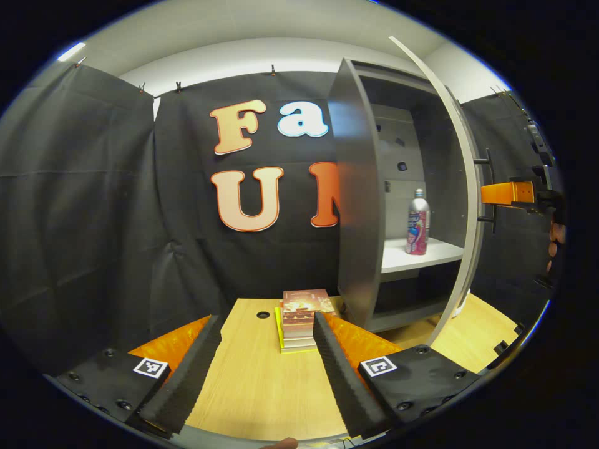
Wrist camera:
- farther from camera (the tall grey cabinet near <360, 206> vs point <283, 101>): point <283, 101>
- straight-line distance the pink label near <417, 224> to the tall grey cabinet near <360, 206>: 17.4 centimetres
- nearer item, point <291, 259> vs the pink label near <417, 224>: the pink label near <417, 224>
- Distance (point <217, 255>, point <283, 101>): 93.7 centimetres
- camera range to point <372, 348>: 8.8 centimetres
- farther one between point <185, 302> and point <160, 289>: point <185, 302>
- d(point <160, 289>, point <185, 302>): 16.5 centimetres
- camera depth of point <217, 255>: 88.8 centimetres
